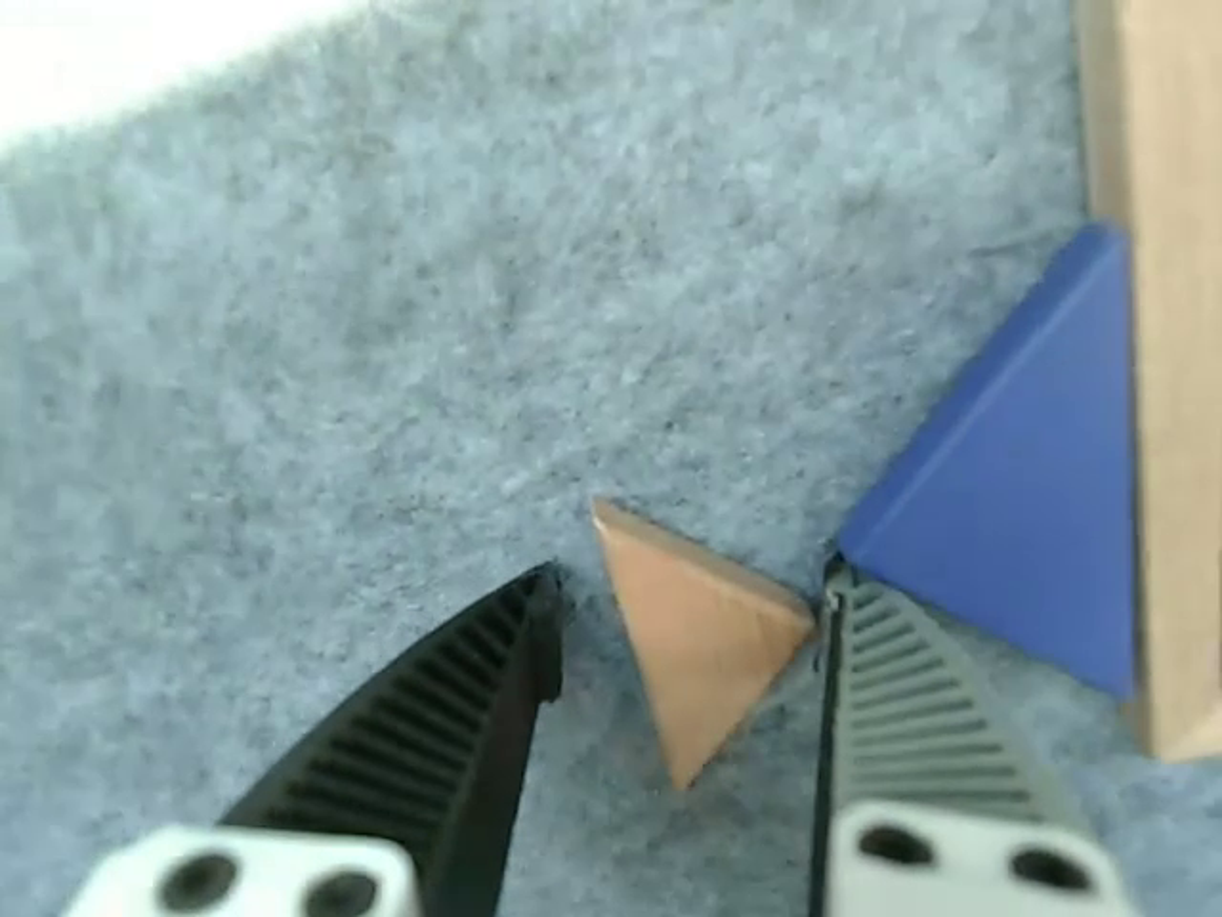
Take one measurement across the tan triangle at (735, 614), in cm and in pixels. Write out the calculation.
True size ≈ 2.4 cm
Edge pixels: (633, 646), (797, 596)
Size in pixels = √((797 - 633)² + (646 - 596)²) = 171 px
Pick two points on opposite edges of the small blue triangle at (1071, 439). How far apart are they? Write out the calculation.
True size ≈ 4.1 cm
Edge pixels: (979, 624), (1130, 324)
Size in pixels = √((1130 - 979)² + (624 - 324)²) = 336 px
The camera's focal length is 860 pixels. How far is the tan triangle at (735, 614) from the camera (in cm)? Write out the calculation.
Depth = focal length × true size / size in pixels = 860 × 2.4 / 171 = 12.1 cm
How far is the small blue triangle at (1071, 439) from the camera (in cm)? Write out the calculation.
Depth = focal length × true size / size in pixels = 860 × 4.1 / 336 = 10.5 cm
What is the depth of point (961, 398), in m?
0.103
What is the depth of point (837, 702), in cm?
9.4
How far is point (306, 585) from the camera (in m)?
0.120
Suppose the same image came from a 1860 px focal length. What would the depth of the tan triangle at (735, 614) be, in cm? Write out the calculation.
Depth = focal length × true size / size in pixels = 1860 × 2.4 / 171 = 26.1 cm
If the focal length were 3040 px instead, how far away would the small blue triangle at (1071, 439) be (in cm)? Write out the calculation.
Depth = focal length × true size / size in pixels = 3040 × 4.1 / 336 = 37.1 cm
